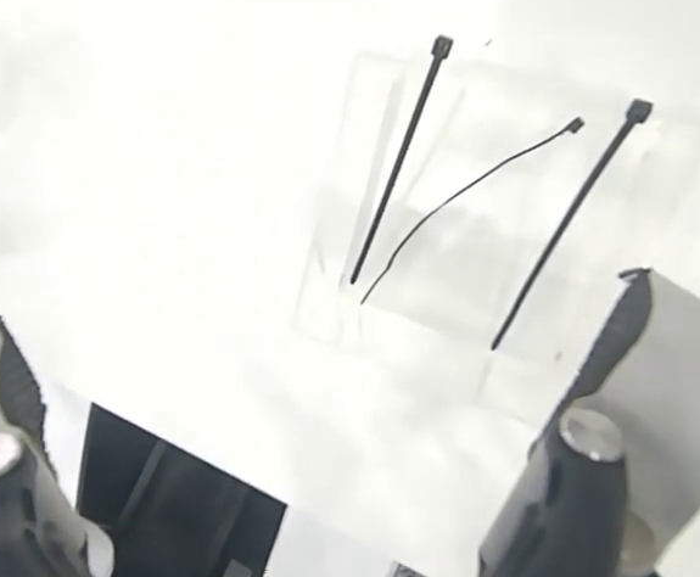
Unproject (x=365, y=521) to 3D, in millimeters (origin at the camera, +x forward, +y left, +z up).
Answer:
(251, -8, -105)

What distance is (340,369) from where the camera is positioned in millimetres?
234

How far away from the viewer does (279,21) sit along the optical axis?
202mm

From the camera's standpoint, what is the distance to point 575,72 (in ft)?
0.596

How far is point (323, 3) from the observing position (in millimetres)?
196

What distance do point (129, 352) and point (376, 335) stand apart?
0.127 metres

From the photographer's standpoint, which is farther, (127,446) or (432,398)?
(127,446)

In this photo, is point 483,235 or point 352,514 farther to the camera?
point 352,514

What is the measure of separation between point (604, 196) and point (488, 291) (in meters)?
0.049

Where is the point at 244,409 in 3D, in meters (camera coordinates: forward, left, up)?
(0.254, 0.049, -0.056)

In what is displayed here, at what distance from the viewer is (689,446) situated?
3.10 inches

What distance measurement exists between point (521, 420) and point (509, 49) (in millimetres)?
133

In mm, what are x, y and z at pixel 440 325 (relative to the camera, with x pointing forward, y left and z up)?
(217, -35, -14)

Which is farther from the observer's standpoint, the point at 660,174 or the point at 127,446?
the point at 127,446

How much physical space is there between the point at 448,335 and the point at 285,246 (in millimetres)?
74

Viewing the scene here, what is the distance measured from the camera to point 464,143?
7.74 inches

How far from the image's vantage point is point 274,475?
0.259m

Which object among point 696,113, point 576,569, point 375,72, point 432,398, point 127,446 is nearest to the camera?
point 576,569

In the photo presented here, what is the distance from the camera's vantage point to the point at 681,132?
0.179 m

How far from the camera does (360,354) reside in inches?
9.04

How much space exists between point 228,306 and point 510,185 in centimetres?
12.6

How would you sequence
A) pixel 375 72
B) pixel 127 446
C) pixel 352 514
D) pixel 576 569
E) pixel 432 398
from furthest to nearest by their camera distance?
pixel 127 446
pixel 352 514
pixel 432 398
pixel 375 72
pixel 576 569
